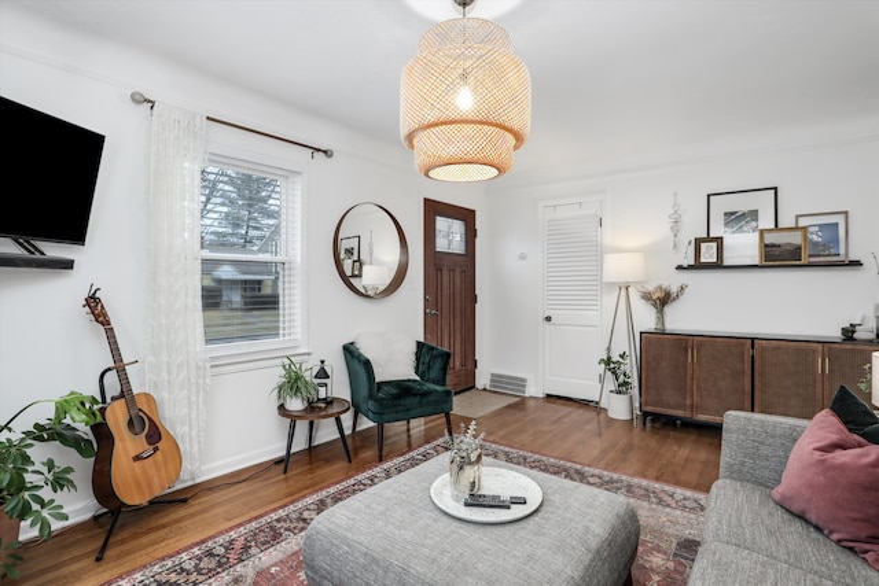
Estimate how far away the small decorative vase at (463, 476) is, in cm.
172.7
